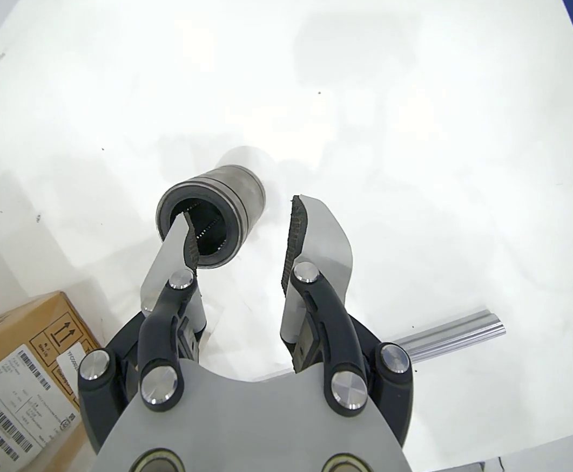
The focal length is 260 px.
Query: closer to camera: the spot at pixel (375,299) or the metal tube at pixel (235,193)? Use a full sentence.
Result: Looking at the spot at pixel (375,299) and the metal tube at pixel (235,193), the camera sits closer to the metal tube at pixel (235,193).
Query: closer to camera: the spot at pixel (71,341) or the spot at pixel (121,28)? Use a full sentence.
Result: Looking at the spot at pixel (71,341) and the spot at pixel (121,28), the camera sits closer to the spot at pixel (121,28).
Query: closer to camera: the spot at pixel (81,235) or the spot at pixel (81,330)? Use a full sentence.
Result: Looking at the spot at pixel (81,235) and the spot at pixel (81,330), the camera sits closer to the spot at pixel (81,235).
Query: Along the viewing direction, how far away is the spot at pixel (28,157)? Use a full sentence.
Result: In this image, the depth of the spot at pixel (28,157) is roughly 20.8 cm.
Query: how about the spot at pixel (523,346), is it farther than 10 cm from the camera
Reply YES or NO.
Result: YES
